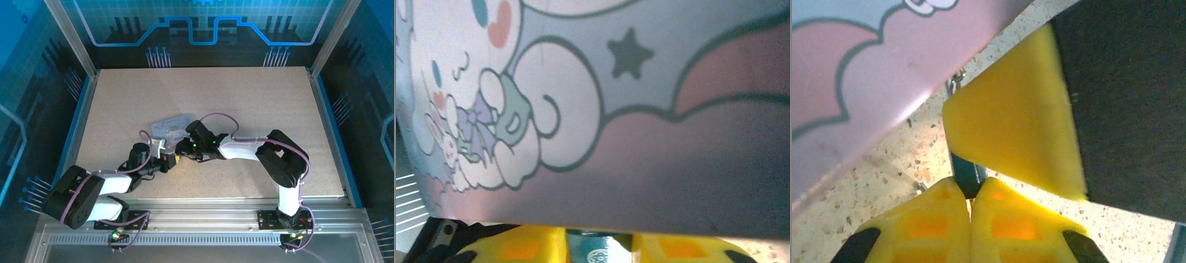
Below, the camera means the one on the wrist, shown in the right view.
Q1. how to center the jaws on the dark padlock at column 968, row 174? left or right, up or down, how much
A1. 0.1 cm left; 1.0 cm up

